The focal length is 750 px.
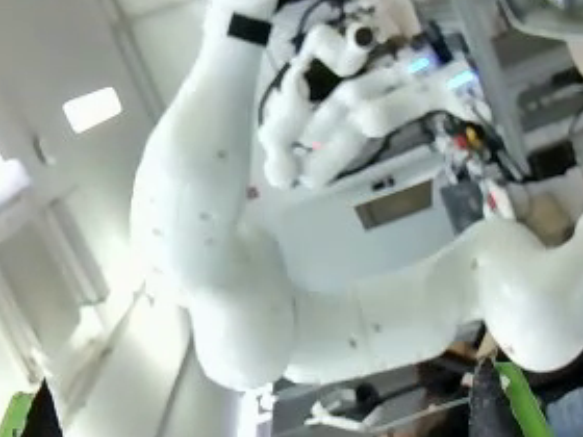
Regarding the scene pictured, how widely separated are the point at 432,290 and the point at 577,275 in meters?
0.169

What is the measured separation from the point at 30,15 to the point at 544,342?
4.309 metres

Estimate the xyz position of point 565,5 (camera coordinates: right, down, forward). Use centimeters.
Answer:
(32.2, -24.5, 82.9)

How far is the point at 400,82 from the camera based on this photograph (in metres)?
2.525

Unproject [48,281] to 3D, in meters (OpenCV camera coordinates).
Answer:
(-1.054, 0.282, 3.206)

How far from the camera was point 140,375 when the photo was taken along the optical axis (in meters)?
3.720

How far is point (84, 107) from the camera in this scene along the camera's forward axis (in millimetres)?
4632

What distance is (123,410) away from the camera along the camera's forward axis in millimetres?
3389

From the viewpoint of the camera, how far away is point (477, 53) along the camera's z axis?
2.204m

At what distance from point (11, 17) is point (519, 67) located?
10.108ft

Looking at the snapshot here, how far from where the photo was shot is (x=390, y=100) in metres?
2.506

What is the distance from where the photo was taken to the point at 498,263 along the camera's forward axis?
825 mm

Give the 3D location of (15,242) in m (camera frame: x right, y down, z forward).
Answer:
(-1.168, 0.107, 3.094)

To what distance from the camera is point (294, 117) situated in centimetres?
275.4

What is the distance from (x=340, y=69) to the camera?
2509 millimetres
